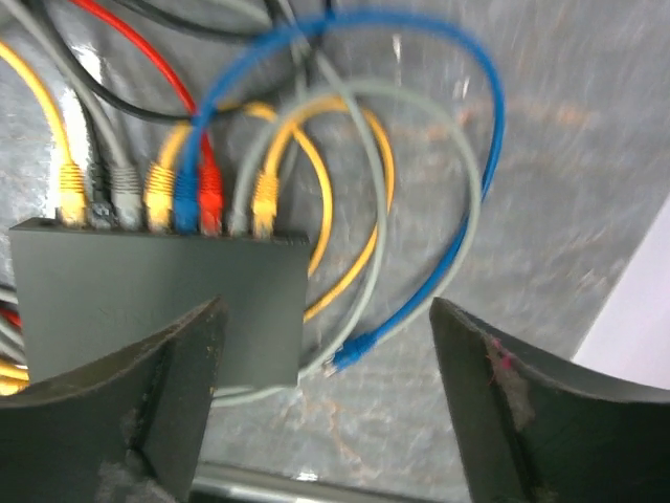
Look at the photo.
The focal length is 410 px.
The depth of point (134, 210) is 22cm.
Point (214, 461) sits 32cm from the camera.
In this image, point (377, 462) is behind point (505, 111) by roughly 8cm.
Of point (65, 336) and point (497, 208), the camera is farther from point (497, 208).
